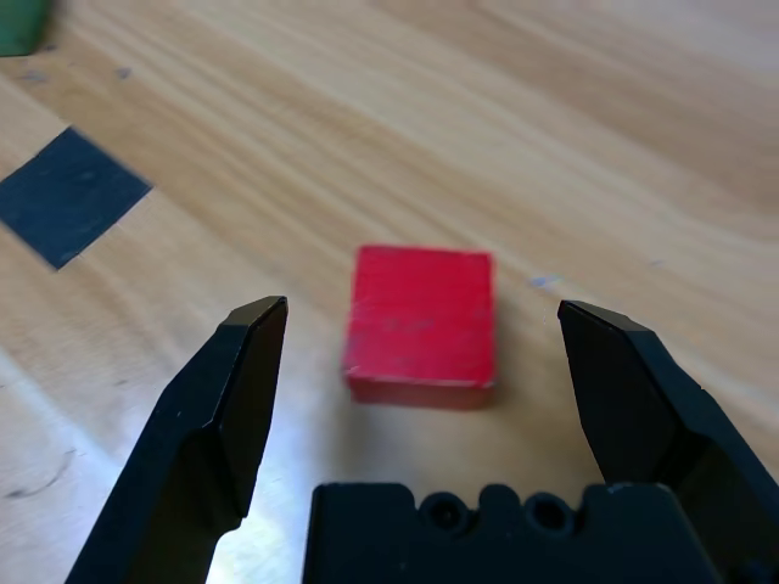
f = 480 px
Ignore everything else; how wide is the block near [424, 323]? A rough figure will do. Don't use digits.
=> four centimetres
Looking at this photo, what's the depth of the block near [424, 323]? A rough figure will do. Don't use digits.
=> thirteen centimetres
